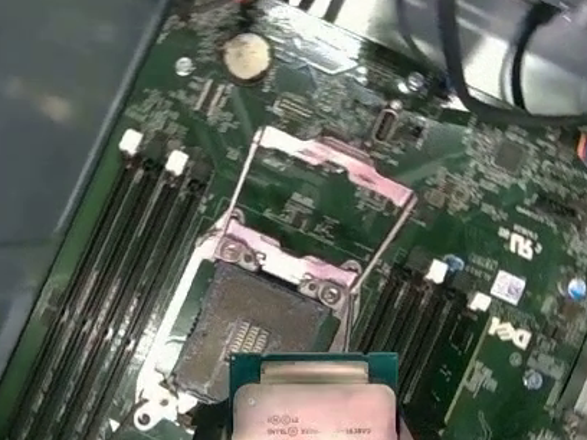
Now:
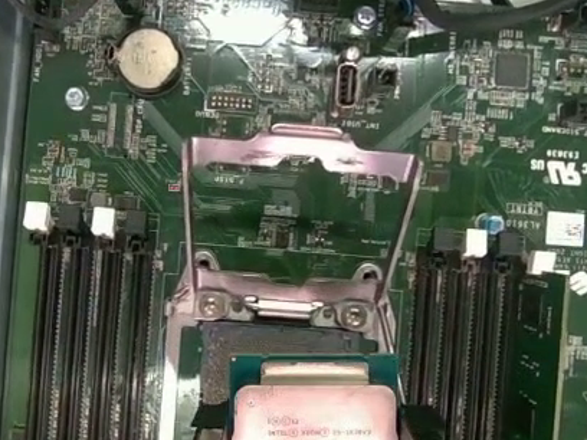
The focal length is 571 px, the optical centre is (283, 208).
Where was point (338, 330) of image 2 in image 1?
[316, 301]
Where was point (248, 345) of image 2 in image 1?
[245, 290]
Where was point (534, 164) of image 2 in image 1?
[501, 232]
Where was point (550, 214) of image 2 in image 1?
[500, 273]
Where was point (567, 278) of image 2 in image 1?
[492, 319]
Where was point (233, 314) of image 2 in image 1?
[243, 262]
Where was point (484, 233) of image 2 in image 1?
[445, 266]
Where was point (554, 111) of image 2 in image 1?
[530, 198]
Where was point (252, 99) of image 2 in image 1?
[311, 112]
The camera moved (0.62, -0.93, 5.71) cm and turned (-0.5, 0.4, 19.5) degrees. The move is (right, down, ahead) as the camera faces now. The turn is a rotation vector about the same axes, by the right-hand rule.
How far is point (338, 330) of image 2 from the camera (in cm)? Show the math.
In image 1: (316, 301)
Lens distortion: small
With the camera's turn undone = (316, 301) rotated by (0.5, -0.4, -19.5) degrees = (340, 280)
Shift in y = 280 - 330 = -50 px
Pixels from centre = 280 - 208 = 72 px
Depth = (focal length * move down - pixels from centre * move ahead) / shift = (571 * (-0.93) - 72 * 5.71) / (-50) = (-531.03 - 411.12) / (-50) = -942.15 / (-50) = 18.8 cm
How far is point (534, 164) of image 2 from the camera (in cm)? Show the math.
In image 1: (501, 232)
Lens distortion: small
With the camera's turn undone = (501, 232) rotated by (0.5, -0.4, -19.5) degrees = (491, 154)
Shift in x = 491 - 534 = -43 px
Pixels from centre = 491 - 283 = 208 px
Depth = (focal length * move right - pixels from centre * move ahead) / shift = (571 * 0.62 - 208 * 5.71) / (-43) = (354.02 - 1187.68) / (-43) = -833.66 / (-43) = 19.4 cm
